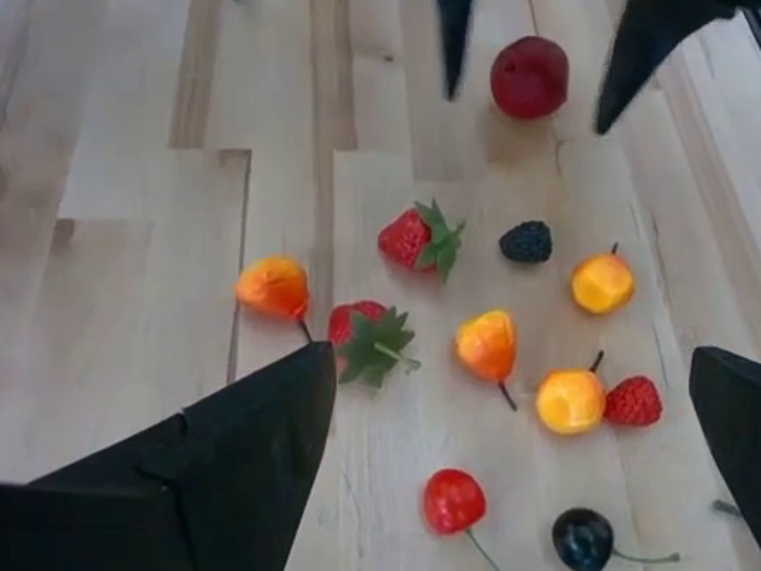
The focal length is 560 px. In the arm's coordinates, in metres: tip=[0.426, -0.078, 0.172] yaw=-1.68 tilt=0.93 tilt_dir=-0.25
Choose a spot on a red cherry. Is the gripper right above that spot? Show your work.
Red cherry: pixel (452, 501)
Going straight down, the gripper lands at: (431, 499)
Offset right in the image ≈ 0.008 m
Offset up in the image ≈ -0.001 m
Image right, in the arm's axes = (cos(yaw), sin(yaw)) = (cos(-1.68), sin(-1.68)) = (-0.109, -0.994)
Image up, in the arm's axes = (-sin(yaw), cos(yaw)) = (0.994, -0.109)
Move = offset right × image right + offset up × image up = 0.008 × (-0.109, -0.994) + (-0.001) × (0.994, -0.109) = (-0.002, -0.008) m
Target = tip + move = (0.426, -0.078) + (-0.002, -0.008) = (0.424, -0.086) m
Distance to move = √((-0.002)² + (-0.008)²) = 0.008 m
Lined up (within 0.02 m)? 0.008 < 0.02, so yes
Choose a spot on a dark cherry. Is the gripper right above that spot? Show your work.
Dark cherry: pixel (579, 537)
Going straight down, the gripper lands at: (431, 499)
Offset right in the image ≈ 0.061 m
Offset up in the image ≈ -0.013 m
Image right, in the arm's axes = (cos(yaw), sin(yaw)) = (cos(-1.68), sin(-1.68)) = (-0.109, -0.994)
Image up, in the arm's axes = (-sin(yaw), cos(yaw)) = (0.994, -0.109)
Move = offset right × image right + offset up × image up = 0.061 × (-0.109, -0.994) + (-0.013) × (0.994, -0.109) = (-0.020, -0.059) m
Target = tip + move = (0.426, -0.078) + (-0.020, -0.059) = (0.406, -0.137) m
Distance to move = √((-0.020)² + (-0.059)²) = 0.062 m
Lined up (within 0.02 m)? 0.062 ≥ 0.02, so no
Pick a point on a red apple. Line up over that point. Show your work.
Red apple: pixel (528, 74)
Going straight down, the gripper lands at: (431, 499)
Offset right in the image ≈ 0.043 m
Offset up in the image ≈ 0.217 m
Image right, in the arm's axes = (cos(yaw), sin(yaw)) = (cos(-1.68), sin(-1.68)) = (-0.109, -0.994)
Image up, in the arm's axes = (-sin(yaw), cos(yaw)) = (0.994, -0.109)
Move = offset right × image right + offset up × image up = 0.043 × (-0.109, -0.994) + 0.217 × (0.994, -0.109) = (0.211, -0.066) m
Target = tip + move = (0.426, -0.078) + (0.211, -0.066) = (0.637, -0.144) m
Distance to move = √(0.211² + (-0.066)²) = 0.221 m
Lined up already (within 0.02 m)? 0.221 ≥ 0.02, so no
